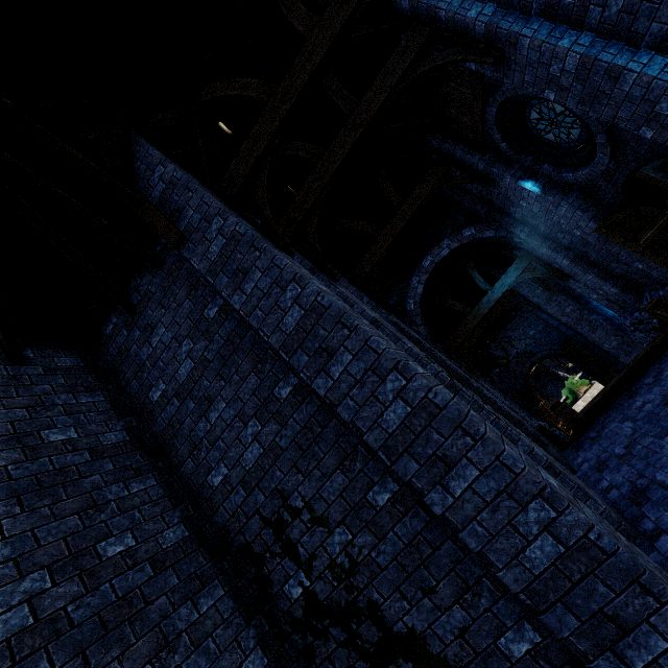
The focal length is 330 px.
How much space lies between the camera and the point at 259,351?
4.15 metres

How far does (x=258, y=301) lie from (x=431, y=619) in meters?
3.60

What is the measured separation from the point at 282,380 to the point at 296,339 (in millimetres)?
649

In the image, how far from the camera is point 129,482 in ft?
13.5

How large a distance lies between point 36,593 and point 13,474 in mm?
1224

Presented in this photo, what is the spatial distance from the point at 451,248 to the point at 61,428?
11.4 m

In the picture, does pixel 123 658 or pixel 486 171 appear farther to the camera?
pixel 486 171

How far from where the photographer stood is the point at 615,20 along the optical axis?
4.12m

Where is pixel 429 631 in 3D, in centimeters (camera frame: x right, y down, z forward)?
(88, 276, 309)

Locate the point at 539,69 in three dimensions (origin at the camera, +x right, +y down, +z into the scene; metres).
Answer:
(3.10, -4.00, 5.05)

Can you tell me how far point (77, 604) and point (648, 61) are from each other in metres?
8.48

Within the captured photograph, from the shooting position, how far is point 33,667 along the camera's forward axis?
2.46 m

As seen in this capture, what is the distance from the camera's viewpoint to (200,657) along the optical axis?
3139 mm

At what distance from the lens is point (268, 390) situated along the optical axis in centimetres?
404

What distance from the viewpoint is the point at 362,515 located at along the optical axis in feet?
11.3

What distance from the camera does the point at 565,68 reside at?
476 cm

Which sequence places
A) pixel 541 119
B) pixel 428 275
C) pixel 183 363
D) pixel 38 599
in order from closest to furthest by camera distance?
pixel 38 599
pixel 183 363
pixel 541 119
pixel 428 275

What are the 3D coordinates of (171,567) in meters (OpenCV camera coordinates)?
(-1.76, 2.53, 3.62)

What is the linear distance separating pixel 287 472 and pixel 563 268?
436 inches

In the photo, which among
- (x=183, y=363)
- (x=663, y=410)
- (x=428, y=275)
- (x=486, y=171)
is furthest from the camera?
(x=428, y=275)

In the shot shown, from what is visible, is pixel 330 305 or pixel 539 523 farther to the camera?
pixel 330 305

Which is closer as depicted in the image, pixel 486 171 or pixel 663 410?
pixel 663 410

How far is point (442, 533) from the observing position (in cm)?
312
